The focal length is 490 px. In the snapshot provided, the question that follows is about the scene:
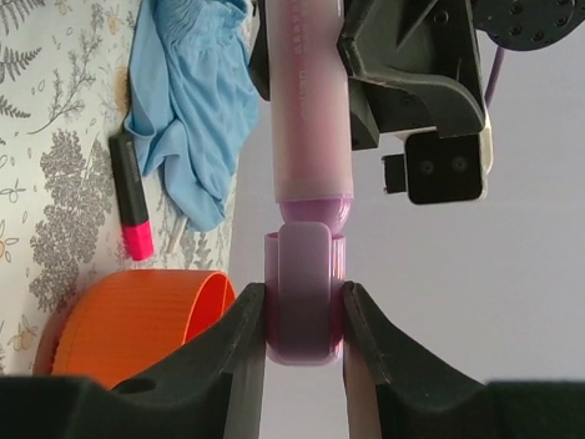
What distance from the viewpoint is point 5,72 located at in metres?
0.27

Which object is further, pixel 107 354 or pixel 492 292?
pixel 492 292

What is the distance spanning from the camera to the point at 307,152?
0.455ft

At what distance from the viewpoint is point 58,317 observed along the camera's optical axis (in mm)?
325

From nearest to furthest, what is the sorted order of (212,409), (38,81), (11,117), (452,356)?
(212,409), (11,117), (38,81), (452,356)

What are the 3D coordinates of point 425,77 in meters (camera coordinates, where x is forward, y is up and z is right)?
(0.178, 0.052, 0.049)

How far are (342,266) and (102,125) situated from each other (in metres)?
0.29

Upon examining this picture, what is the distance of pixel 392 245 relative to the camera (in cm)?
74.4

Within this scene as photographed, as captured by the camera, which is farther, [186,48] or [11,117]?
[186,48]

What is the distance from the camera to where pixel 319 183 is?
5.46 inches

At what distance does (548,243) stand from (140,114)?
0.60 meters

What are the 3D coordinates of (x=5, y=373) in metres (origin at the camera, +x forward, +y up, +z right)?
(0.277, -0.087, -0.161)

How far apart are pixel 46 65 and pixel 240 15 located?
31.6 centimetres

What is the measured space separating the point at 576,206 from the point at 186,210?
573 millimetres

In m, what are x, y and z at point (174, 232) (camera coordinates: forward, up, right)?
(0.519, -0.014, -0.124)

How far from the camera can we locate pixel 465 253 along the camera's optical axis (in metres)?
0.72

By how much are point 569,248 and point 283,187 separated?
696mm

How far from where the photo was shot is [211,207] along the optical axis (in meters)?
0.56

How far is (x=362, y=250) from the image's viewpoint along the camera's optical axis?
0.75m

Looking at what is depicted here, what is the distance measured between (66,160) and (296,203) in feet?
0.81

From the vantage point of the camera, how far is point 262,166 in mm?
809

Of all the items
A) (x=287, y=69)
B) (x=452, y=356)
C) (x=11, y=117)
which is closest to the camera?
(x=287, y=69)

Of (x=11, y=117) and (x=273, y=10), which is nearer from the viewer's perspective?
(x=273, y=10)
